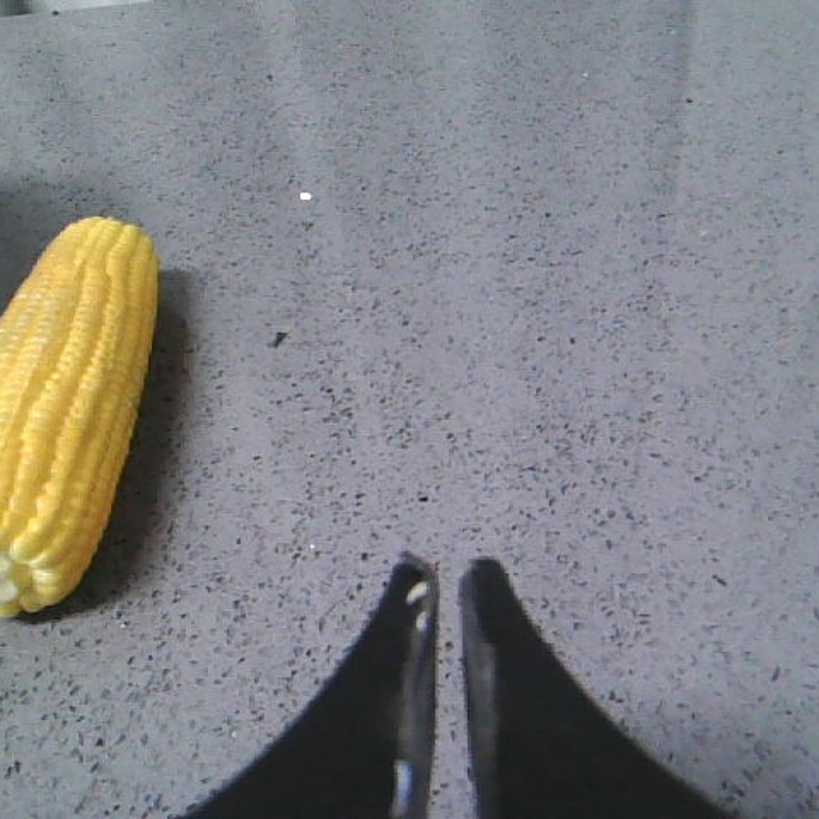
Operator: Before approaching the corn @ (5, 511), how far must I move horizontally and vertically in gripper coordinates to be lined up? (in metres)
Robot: Move 0.110 m to the left and 0.032 m down.
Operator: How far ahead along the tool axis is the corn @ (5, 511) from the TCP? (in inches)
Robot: 3.6 in or so.
